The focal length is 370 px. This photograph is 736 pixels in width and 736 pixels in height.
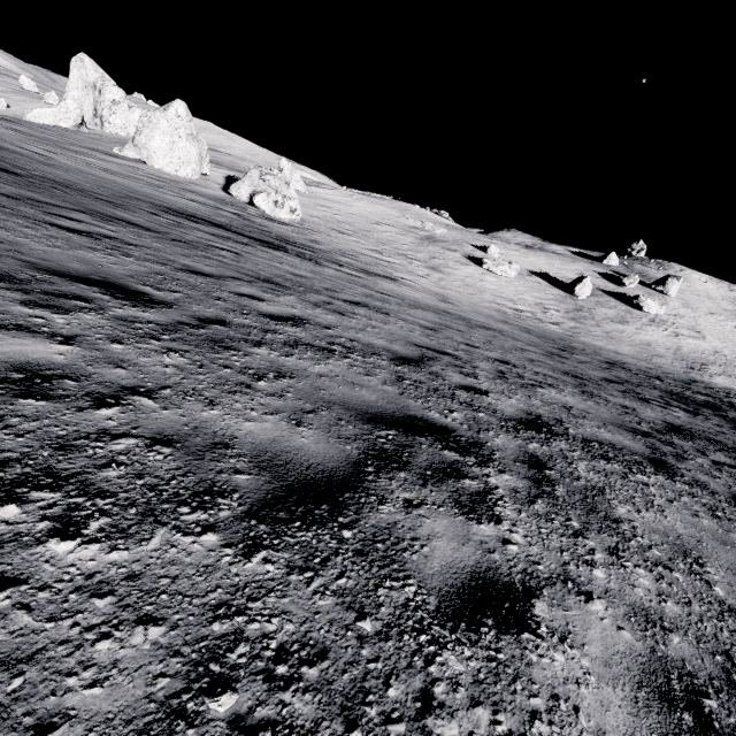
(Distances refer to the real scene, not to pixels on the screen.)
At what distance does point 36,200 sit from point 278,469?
8993 millimetres

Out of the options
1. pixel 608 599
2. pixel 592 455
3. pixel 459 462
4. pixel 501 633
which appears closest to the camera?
pixel 501 633

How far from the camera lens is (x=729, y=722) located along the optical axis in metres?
1.81

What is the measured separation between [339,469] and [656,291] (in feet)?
189

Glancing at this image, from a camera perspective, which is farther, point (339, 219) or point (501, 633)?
point (339, 219)

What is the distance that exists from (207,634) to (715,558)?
14.3 ft

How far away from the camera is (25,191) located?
314 inches

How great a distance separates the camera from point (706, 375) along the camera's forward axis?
85.7ft

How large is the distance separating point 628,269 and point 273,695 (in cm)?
7521

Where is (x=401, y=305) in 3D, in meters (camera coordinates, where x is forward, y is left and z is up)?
(12.55, -1.16, 2.14)

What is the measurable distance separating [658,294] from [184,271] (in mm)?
55307

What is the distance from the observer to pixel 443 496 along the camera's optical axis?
2.78 m

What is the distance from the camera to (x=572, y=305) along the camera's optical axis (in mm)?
34375

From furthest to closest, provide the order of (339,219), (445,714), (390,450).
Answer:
(339,219) → (390,450) → (445,714)

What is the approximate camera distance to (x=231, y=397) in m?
3.05

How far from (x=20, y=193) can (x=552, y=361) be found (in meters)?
14.5

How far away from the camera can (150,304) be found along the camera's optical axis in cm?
438

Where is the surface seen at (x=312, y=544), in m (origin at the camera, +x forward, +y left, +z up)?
(1.93, 0.29, -0.93)

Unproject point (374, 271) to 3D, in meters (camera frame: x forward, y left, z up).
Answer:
(20.41, -0.35, 5.32)

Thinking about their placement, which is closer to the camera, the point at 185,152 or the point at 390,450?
the point at 390,450

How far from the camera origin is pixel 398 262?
28.5 m

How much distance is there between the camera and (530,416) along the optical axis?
5.59 metres

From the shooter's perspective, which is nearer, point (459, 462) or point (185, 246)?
point (459, 462)
